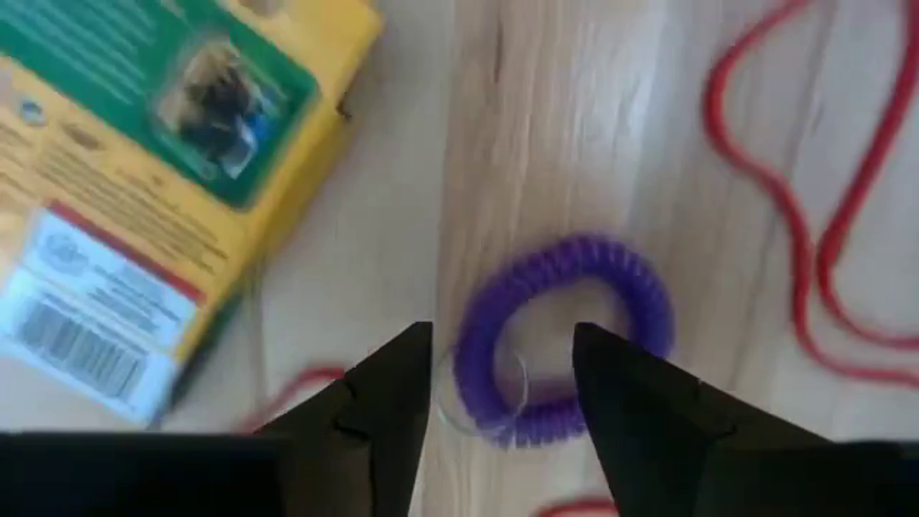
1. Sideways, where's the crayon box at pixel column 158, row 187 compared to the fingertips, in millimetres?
left: 75 millimetres
